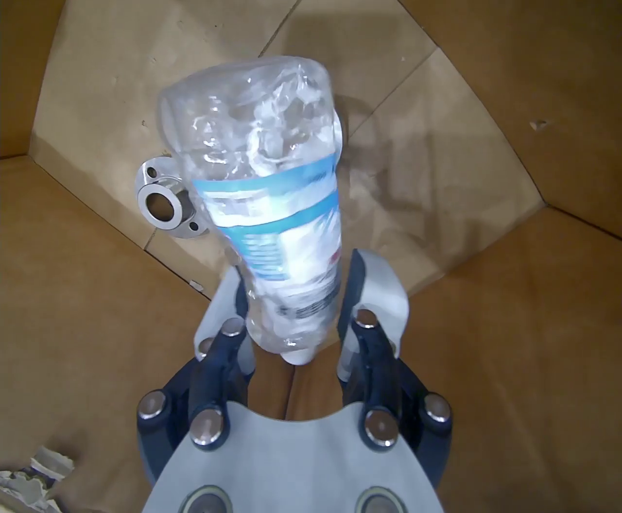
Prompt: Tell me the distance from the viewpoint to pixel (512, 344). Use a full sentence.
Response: The distance between the camera and pixel (512, 344) comes out to 10.1 centimetres.

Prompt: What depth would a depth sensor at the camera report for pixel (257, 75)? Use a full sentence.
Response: The distance between the camera and pixel (257, 75) comes out to 6.1 centimetres.

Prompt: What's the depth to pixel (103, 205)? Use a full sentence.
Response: The depth of pixel (103, 205) is 17.8 centimetres.

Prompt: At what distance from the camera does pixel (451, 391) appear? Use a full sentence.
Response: The distance between the lens and pixel (451, 391) is 11.0 centimetres.

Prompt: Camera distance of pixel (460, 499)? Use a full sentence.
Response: The camera sees pixel (460, 499) at a depth of 8.1 centimetres.

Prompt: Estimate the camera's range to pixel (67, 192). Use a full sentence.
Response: Along the camera's viewing axis, pixel (67, 192) is 17.2 centimetres out.

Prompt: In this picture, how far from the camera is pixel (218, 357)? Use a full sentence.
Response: The range from the camera to pixel (218, 357) is 7.4 centimetres.

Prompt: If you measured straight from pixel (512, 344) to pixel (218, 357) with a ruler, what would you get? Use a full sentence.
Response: The actual distance between pixel (512, 344) and pixel (218, 357) is close to 12.3 centimetres.

